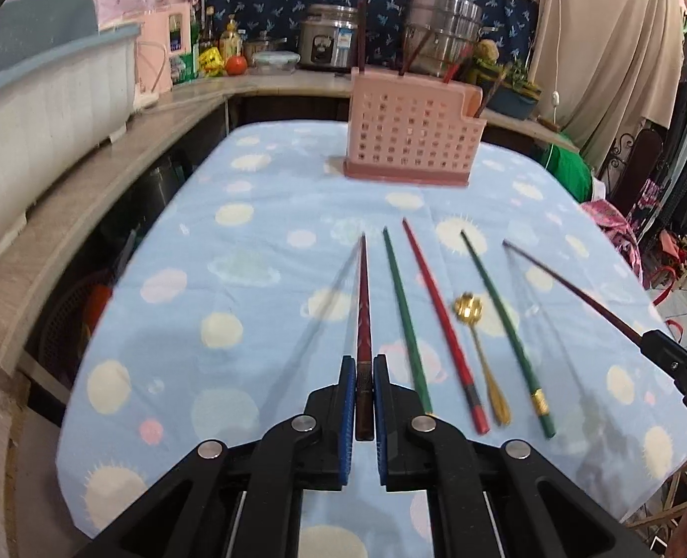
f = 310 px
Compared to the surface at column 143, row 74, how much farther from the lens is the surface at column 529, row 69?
42.7cm.
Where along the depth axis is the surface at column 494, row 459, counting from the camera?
5.9cm.
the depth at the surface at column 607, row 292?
28.3cm.
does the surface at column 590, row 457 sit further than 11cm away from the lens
Yes.
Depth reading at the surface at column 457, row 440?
6.4cm.
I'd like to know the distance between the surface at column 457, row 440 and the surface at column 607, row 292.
37.7cm.
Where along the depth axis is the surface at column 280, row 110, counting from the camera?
78.4cm.
